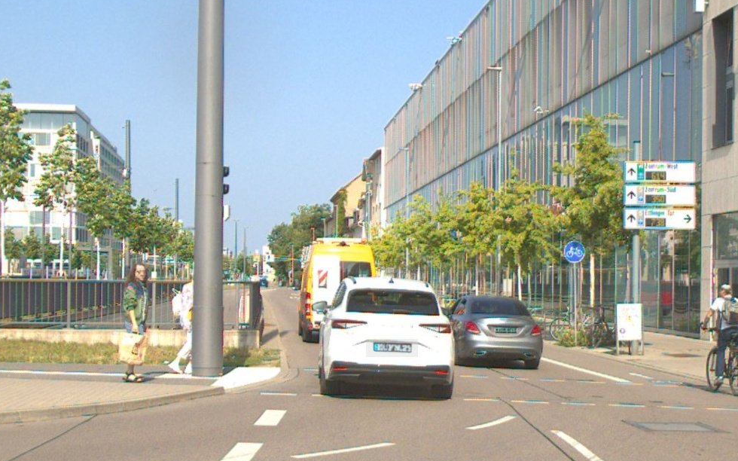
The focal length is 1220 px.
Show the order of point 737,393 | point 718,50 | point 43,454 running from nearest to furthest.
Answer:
point 43,454 < point 737,393 < point 718,50

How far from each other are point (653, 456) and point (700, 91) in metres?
26.6

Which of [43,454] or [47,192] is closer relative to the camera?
[43,454]

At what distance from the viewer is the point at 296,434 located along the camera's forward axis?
42.4ft

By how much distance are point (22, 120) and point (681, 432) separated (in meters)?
25.2

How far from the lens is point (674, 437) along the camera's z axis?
13372mm

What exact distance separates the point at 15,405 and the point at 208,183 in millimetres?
5916

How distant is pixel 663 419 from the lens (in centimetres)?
1508

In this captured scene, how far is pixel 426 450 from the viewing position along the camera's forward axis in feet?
39.0

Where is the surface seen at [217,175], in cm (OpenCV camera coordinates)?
(-236, -81, 1911)

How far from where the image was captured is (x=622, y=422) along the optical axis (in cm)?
1485

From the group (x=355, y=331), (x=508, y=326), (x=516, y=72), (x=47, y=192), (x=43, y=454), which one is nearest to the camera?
(x=43, y=454)

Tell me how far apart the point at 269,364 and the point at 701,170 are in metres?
18.1

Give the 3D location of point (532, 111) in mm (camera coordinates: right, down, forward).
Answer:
(8132, -5604, 60183)

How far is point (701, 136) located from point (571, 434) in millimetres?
24631

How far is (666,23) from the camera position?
40595 millimetres

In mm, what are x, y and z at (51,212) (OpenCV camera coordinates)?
(-11414, -606, 44366)

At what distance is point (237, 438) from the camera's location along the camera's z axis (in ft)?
41.1

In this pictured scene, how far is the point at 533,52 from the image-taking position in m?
60.5

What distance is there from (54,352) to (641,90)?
25.8 m

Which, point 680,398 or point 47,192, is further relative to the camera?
point 47,192

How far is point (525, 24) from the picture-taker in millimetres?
62758

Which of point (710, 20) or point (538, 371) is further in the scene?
point (710, 20)
